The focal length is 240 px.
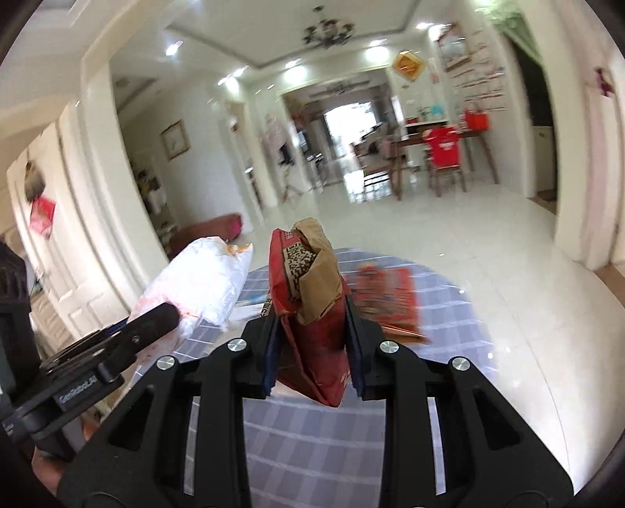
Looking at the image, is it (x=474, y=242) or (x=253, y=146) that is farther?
(x=253, y=146)

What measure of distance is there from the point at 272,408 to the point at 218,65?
12.767 ft

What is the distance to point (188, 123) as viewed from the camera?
270.2cm

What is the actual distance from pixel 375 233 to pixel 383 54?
355.3 centimetres

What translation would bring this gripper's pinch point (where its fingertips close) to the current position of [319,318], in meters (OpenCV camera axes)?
(0.002, -0.006, -0.037)

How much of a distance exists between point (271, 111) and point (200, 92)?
1.64m

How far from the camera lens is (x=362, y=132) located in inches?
182.35

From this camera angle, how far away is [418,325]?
252 mm

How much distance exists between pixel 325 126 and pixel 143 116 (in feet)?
11.59

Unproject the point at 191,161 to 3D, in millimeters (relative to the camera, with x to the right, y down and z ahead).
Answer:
(-1666, -1095, 2901)

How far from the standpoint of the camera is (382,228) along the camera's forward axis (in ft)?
7.12

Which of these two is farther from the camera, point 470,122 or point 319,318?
point 470,122

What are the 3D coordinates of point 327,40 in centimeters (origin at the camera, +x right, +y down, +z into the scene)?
(18.3, -238.2, 213.9)

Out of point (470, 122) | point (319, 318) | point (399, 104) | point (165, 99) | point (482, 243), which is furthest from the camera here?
point (399, 104)

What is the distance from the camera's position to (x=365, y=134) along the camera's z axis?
4.60 meters

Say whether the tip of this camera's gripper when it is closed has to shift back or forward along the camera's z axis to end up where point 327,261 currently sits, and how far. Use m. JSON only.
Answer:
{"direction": "back", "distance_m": 0.028}

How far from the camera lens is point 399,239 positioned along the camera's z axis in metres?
1.88

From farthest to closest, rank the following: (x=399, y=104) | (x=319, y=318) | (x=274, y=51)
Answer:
(x=399, y=104), (x=274, y=51), (x=319, y=318)

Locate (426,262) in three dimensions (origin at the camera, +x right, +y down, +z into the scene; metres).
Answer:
(0.766, 0.144, 1.495)

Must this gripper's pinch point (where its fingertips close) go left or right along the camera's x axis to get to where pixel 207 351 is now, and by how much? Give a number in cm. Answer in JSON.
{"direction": "left", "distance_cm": 16.0}

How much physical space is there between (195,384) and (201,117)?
3.42m

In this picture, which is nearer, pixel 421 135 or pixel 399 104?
pixel 421 135

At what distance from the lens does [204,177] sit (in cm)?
297.0

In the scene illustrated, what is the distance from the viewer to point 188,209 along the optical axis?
317.6 centimetres

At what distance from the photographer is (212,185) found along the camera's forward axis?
3004 mm

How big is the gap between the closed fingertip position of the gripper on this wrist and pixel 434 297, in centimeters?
23.1

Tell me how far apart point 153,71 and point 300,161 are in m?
3.02
